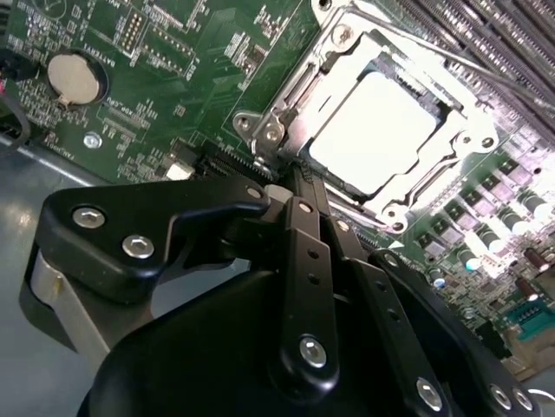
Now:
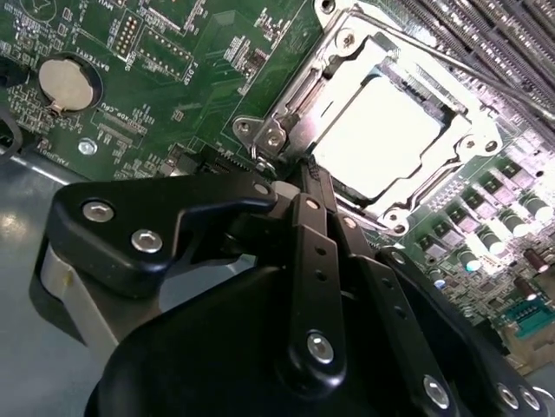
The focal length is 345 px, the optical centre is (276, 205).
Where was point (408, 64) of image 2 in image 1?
[402, 60]
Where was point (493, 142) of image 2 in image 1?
[490, 139]
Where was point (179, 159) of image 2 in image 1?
[180, 153]
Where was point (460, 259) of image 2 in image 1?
[460, 258]
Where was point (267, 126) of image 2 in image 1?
[266, 121]
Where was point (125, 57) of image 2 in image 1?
[130, 53]
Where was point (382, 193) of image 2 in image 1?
[380, 189]
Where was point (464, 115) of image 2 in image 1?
[460, 111]
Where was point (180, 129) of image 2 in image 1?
[182, 124]
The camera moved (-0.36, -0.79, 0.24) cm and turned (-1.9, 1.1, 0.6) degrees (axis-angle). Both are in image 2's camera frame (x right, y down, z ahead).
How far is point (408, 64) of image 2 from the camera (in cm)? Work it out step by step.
Same point in image 1: (402, 60)
Lens distortion: small
Corrected for the turn = (402, 60) rotated by (1.9, -1.1, -0.6) degrees = (395, 46)
Disparity in y = 46 - 64 = -18 px
Pixels from centre = 46 - 205 = -159 px
Depth = (focal length * move down - pixels from centre * move ahead) / disparity = (345 * (-0.79) - (-159) * 0.24) / (-18) = (-272.55 - (-38.16)) / (-18) = -234.39 / (-18) = 13.0 cm
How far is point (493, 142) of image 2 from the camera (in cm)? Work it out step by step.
Same point in image 1: (490, 139)
Lens distortion: small
Corrected for the turn = (490, 139) rotated by (1.9, -1.1, -0.6) degrees = (482, 126)
Disparity in y = 126 - 142 = -16 px
Pixels from centre = 126 - 205 = -79 px
Depth = (focal length * move down - pixels from centre * move ahead) / disparity = (345 * (-0.79) - (-79) * 0.24) / (-16) = (-272.55 - (-18.96)) / (-16) = -253.59 / (-16) = 15.8 cm
